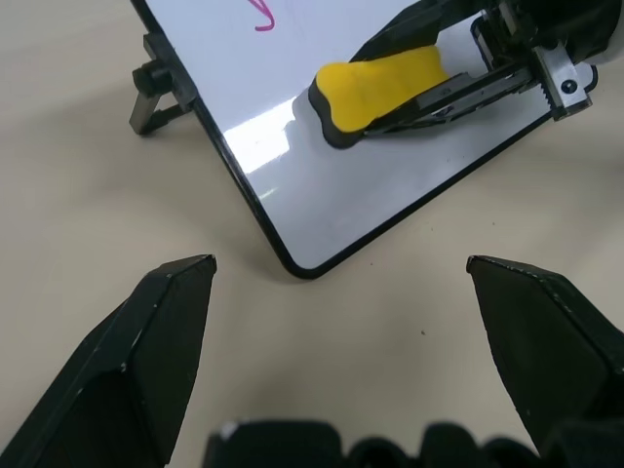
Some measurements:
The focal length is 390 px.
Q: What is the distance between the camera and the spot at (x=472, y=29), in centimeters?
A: About 19.1 cm from the camera.
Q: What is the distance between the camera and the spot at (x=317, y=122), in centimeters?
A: About 18.6 cm from the camera.
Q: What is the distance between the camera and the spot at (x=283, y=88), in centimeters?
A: About 18.0 cm from the camera.
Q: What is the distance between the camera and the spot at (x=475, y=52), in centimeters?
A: About 20.6 cm from the camera.
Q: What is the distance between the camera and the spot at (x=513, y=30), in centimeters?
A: About 16.1 cm from the camera.
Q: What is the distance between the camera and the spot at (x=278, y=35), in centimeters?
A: About 18.2 cm from the camera.
